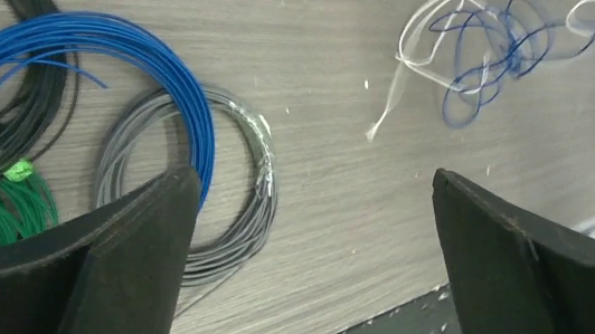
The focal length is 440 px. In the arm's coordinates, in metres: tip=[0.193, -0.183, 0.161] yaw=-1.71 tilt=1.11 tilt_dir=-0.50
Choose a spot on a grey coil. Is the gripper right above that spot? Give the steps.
Grey coil: pixel (214, 260)
Where the gripper would land: (173, 175)
Error right in the picture ≈ 0.025 m
Error up in the picture ≈ -0.053 m
Picture right, in the arm's axes = (cos(yaw), sin(yaw)) = (cos(-1.71), sin(-1.71)) = (-0.139, -0.990)
Picture up, in the arm's axes = (-sin(yaw), cos(yaw)) = (0.990, -0.139)
Move = error right * picture right + error up * picture up = 0.025 * (-0.139, -0.990) + (-0.053) * (0.990, -0.139) = (-0.056, -0.017) m
Target = tip + move = (0.193, -0.183) + (-0.056, -0.017) = (0.137, -0.200) m
Distance to move = sqrt((-0.056)^2 + (-0.017)^2) = 0.059 m
Lined up (within 0.02 m)? 0.059 >= 0.02, so no
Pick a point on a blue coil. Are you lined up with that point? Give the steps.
Blue coil: pixel (112, 36)
Where the gripper would land: (173, 175)
Error right in the picture ≈ -0.044 m
Error up in the picture ≈ 0.072 m
Picture right, in the arm's axes = (cos(yaw), sin(yaw)) = (cos(-1.71), sin(-1.71)) = (-0.139, -0.990)
Picture up, in the arm's axes = (-sin(yaw), cos(yaw)) = (0.990, -0.139)
Move = error right * picture right + error up * picture up = -0.044 * (-0.139, -0.990) + 0.072 * (0.990, -0.139) = (0.077, 0.034) m
Target = tip + move = (0.193, -0.183) + (0.077, 0.034) = (0.270, -0.149) m
Distance to move = sqrt(0.077^2 + 0.034^2) = 0.084 m
Lined up (within 0.02 m)? 0.084 >= 0.02, so no
